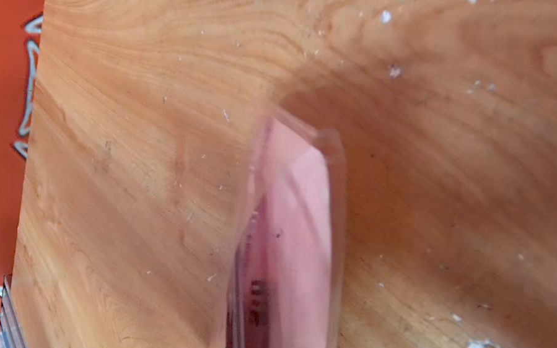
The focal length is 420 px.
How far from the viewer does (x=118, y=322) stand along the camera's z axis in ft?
0.911

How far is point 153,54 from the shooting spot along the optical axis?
0.259m

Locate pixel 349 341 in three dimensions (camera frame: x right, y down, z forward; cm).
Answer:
(2.4, 5.5, 14.7)

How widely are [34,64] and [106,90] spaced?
25.7 centimetres

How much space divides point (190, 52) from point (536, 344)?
194 mm

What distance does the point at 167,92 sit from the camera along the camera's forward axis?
0.244m

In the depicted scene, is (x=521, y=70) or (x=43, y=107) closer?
(x=521, y=70)

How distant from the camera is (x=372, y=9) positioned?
5.86 inches

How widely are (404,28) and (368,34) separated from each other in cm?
1.3

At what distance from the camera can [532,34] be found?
115 millimetres

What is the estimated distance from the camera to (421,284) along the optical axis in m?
0.130

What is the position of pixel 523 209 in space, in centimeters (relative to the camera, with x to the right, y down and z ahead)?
(6.2, 0.9, 11.3)

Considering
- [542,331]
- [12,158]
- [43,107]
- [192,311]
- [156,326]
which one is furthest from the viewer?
[12,158]

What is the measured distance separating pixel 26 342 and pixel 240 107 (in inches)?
16.67

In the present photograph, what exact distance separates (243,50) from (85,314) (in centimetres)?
24.8

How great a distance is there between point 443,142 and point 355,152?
3.0cm

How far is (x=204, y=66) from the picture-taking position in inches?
8.60

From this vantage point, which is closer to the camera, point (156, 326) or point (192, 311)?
point (192, 311)

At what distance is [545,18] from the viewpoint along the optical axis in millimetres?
113

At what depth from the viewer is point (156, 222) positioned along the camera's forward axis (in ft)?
0.809

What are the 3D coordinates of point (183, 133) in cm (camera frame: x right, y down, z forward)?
(-5.4, -2.1, 23.0)

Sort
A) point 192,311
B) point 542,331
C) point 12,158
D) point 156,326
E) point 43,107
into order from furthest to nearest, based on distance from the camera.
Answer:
point 12,158 > point 43,107 > point 156,326 > point 192,311 > point 542,331
